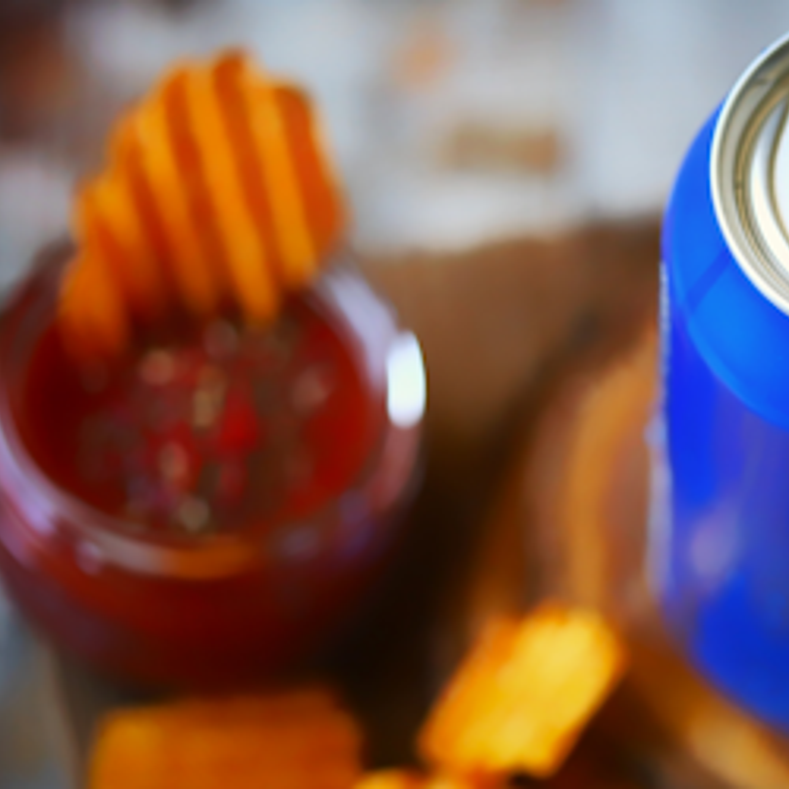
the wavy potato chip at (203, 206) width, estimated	4.1 cm
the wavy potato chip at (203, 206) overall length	5.7 cm
